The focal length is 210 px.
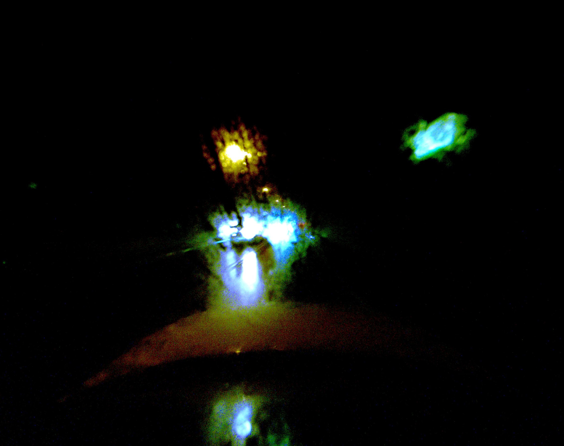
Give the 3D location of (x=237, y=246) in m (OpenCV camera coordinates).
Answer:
(-3.70, 1.85, 16.09)

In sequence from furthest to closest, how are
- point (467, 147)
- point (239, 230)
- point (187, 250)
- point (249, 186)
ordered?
point (249, 186), point (239, 230), point (187, 250), point (467, 147)

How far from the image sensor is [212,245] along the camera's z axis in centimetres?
1511

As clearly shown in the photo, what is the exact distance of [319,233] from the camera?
24173mm

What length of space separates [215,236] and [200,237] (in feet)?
7.86

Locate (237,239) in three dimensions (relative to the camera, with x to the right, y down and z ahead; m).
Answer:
(-3.65, 1.33, 15.95)

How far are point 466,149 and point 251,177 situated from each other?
1303cm

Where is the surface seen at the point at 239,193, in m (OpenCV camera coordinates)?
(-5.04, -3.03, 23.08)

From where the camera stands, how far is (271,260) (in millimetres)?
8966

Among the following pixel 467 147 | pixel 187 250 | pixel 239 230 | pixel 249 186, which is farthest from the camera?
pixel 249 186

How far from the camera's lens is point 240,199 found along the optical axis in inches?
1054

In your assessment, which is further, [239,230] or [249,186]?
[249,186]

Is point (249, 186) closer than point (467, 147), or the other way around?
point (467, 147)

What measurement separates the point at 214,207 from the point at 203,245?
6523 millimetres

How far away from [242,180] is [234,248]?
5.47 meters

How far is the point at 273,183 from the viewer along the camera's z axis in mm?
18758

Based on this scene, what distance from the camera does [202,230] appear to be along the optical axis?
17300 millimetres

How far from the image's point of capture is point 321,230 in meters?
24.3

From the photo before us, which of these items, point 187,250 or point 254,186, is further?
point 254,186

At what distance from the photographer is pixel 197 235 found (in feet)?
53.4

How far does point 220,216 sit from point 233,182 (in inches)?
196

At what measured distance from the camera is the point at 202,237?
1697 centimetres

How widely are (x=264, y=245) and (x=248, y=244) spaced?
1.69m
